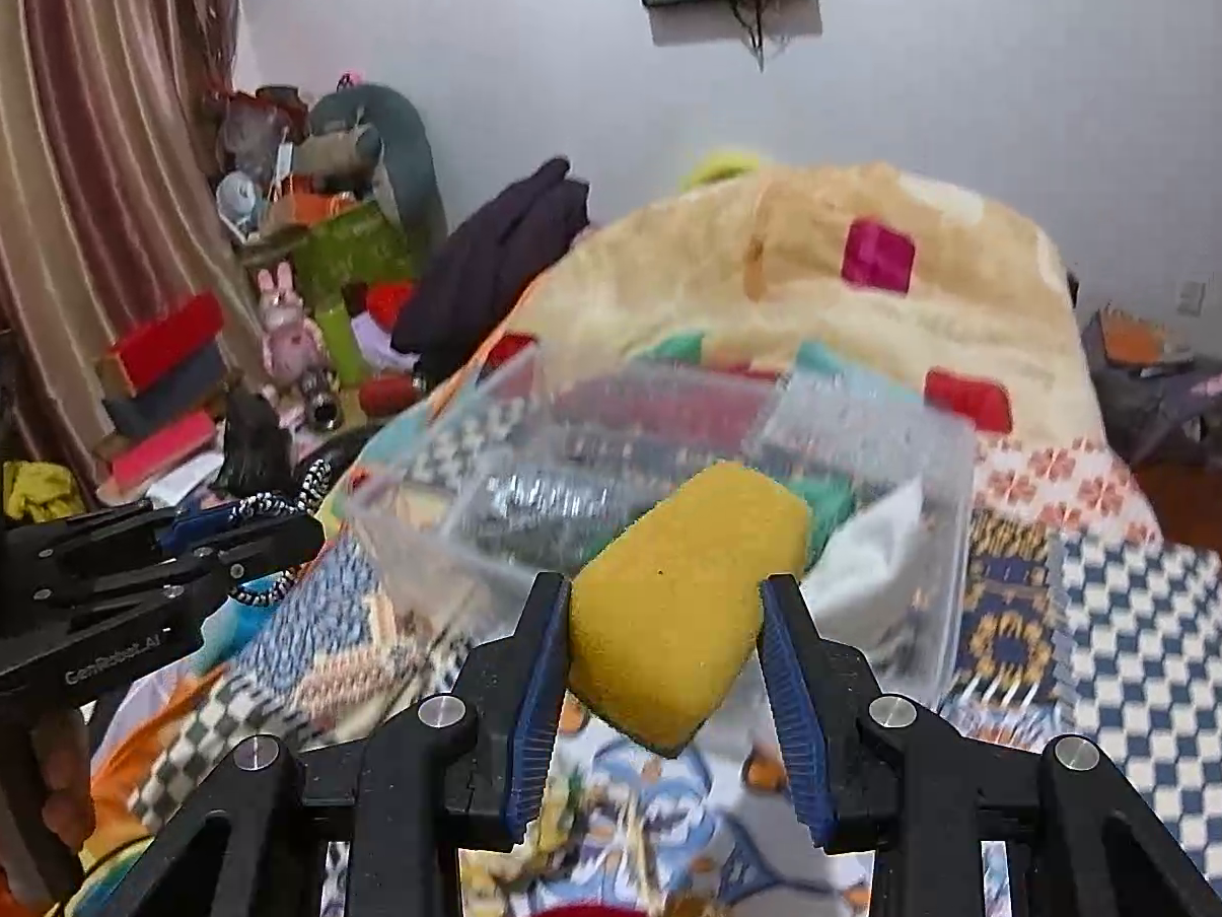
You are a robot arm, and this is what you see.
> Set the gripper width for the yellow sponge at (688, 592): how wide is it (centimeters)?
Maybe 3.4 centimeters.
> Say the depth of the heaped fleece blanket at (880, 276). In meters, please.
Roughly 0.684 meters from the viewpoint.
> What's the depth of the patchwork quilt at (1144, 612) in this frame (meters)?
0.251 meters, roughly.
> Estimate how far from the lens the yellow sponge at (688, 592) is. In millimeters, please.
Looks like 115 millimeters.
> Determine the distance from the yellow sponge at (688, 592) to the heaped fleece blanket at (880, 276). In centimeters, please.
Roughly 66.1 centimeters.
